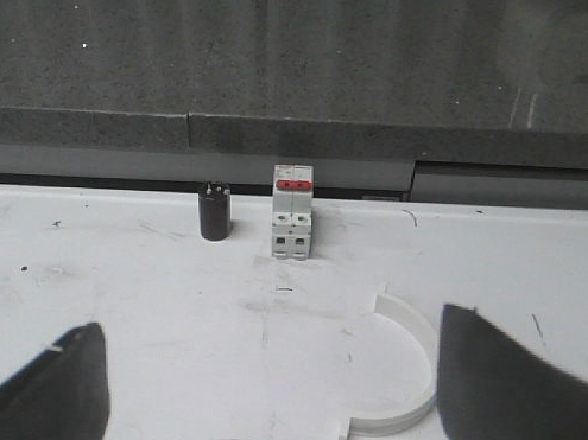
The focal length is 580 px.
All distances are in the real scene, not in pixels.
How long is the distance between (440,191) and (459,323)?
51.8 cm

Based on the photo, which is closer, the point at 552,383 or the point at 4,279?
the point at 552,383

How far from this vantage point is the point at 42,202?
0.587m

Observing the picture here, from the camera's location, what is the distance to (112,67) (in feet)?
2.044

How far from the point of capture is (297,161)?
585 millimetres

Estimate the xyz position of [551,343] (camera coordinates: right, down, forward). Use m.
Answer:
(0.203, 0.097, 0.479)

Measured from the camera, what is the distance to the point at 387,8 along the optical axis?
79.0 cm

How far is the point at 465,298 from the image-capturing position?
51.3cm

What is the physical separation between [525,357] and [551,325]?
17.23 inches

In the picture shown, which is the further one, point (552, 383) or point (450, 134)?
point (450, 134)

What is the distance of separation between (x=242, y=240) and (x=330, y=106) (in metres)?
0.156

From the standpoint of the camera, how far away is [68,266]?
518 mm

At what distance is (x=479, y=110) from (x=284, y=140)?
18.9 cm

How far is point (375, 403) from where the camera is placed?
1.403 ft

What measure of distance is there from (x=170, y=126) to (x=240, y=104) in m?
0.071

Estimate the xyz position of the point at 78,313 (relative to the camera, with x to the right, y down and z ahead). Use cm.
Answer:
(-17.7, 7.7, 47.7)

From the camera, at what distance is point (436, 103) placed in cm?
58.2

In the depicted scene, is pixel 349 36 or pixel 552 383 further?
pixel 349 36

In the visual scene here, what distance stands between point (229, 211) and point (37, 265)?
0.587 ft

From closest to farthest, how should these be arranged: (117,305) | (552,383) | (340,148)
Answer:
(552,383) < (117,305) < (340,148)

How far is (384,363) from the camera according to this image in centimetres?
45.6

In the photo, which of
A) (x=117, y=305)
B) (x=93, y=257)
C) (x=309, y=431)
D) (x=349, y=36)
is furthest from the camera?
(x=349, y=36)

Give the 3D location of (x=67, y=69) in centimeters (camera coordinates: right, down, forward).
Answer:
(-24.3, -16.1, 61.4)
